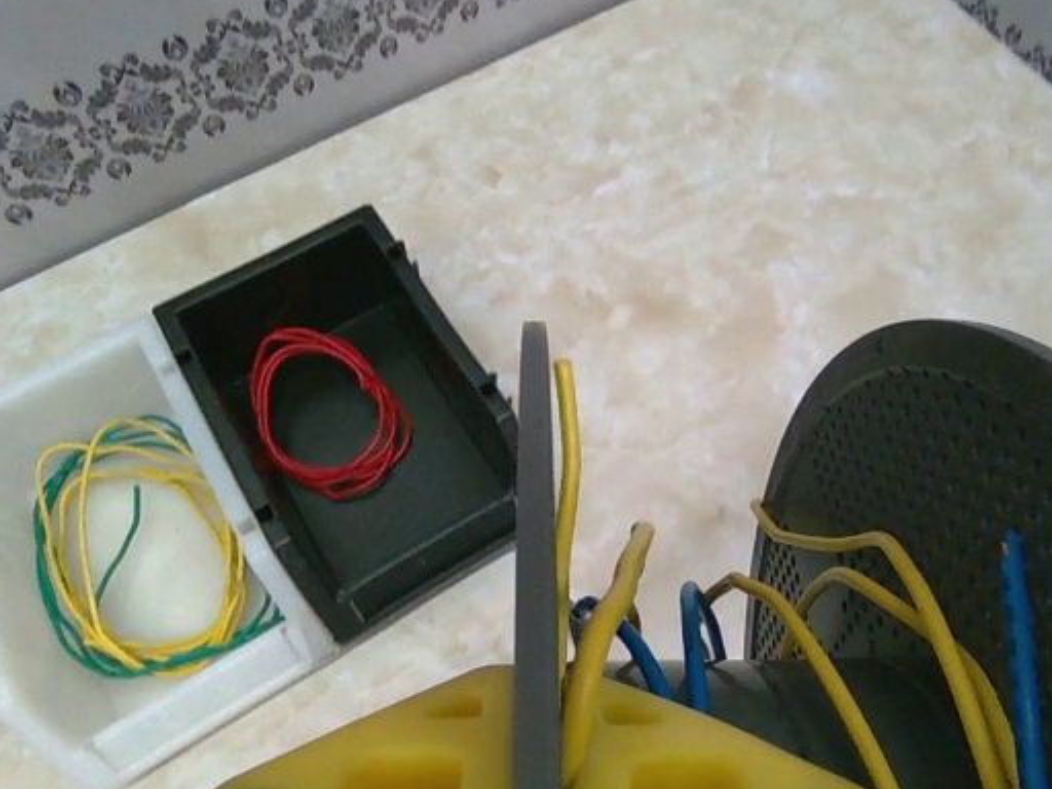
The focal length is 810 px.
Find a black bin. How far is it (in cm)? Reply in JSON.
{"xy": [315, 280], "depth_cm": 42.7}
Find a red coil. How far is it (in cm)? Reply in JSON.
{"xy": [352, 479], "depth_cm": 42.8}
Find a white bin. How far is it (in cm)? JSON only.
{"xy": [105, 730], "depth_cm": 34.6}
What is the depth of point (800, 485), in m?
0.190
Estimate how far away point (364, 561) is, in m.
0.419
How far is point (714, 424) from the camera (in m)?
0.453
